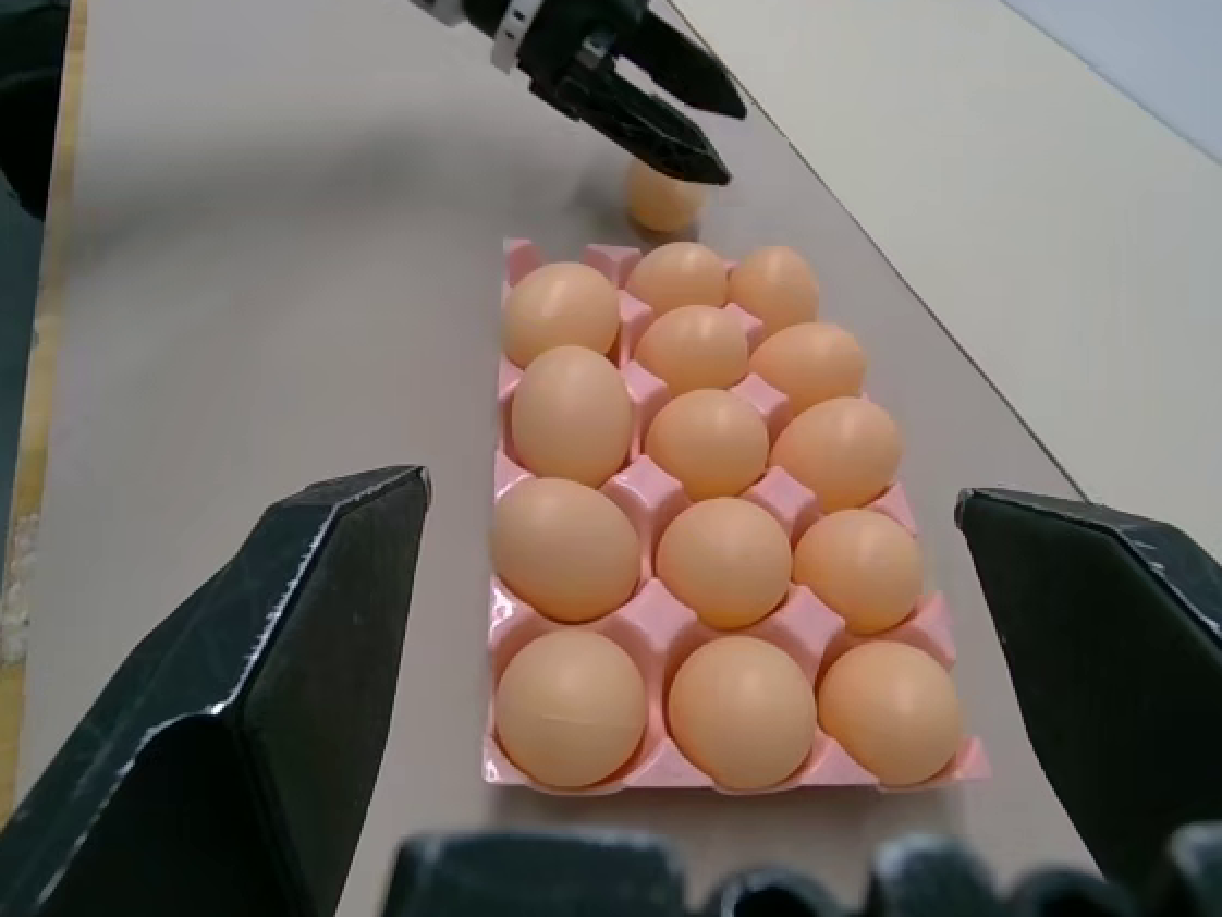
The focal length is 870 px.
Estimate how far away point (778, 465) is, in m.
0.296
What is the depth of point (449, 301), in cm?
36.9
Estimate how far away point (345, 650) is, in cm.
7.3
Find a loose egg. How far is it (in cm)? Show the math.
Position in the image: (663, 197)
Endpoints: (627, 189), (695, 217)
Size in pixels = √((695 − 627)² + (217 − 189)²) = 74 px
True size ≈ 3.7 cm
Depth = focal length × true size / size in pixels = 870 × 3.7 / 74 = 43.5 cm
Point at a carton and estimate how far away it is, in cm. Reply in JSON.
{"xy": [654, 621], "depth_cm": 23.8}
